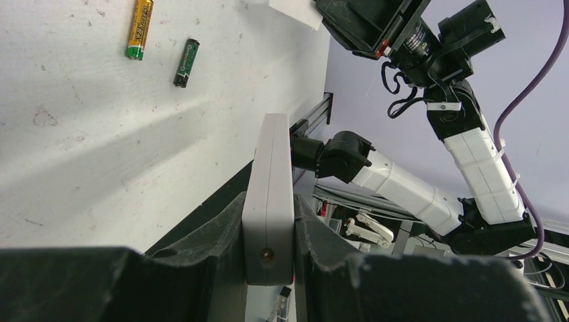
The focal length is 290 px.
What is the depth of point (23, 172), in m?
0.164
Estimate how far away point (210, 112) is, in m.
0.315
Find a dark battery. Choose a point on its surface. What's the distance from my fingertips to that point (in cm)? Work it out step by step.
Where the fingertips would meet: pixel (272, 197), depth ≈ 14.9 cm
Dark battery: pixel (192, 45), depth ≈ 25.5 cm
Forward = object depth − fingertip depth = 25.5 − 14.9 = 10.6 cm
Right of the fingertips ≈ -7.4 cm
Down from the fingertips ≈ -12.2 cm
Distance = √(forward² + right² + down²) = √(10.6² + (-7.4)² + (-12.2)²) = 17.8 cm
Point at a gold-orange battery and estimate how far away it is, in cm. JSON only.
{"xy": [143, 21], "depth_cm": 20.2}
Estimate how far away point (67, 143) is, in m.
0.182
